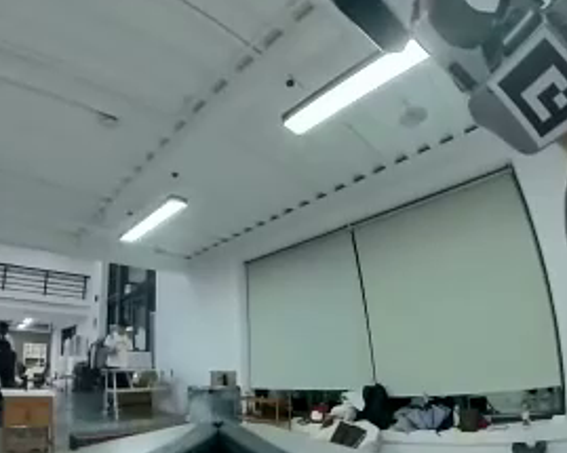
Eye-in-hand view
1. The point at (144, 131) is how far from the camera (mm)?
The depth is 2358 millimetres.
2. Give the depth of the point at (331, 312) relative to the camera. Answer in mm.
Maybe 3772 millimetres.
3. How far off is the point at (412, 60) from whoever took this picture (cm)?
That's 162.7 centimetres.
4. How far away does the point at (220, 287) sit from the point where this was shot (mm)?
That's 4746 millimetres.
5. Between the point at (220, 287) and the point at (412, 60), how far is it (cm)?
Straight line: 397.2 centimetres.
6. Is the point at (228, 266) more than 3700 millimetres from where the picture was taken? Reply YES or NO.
YES
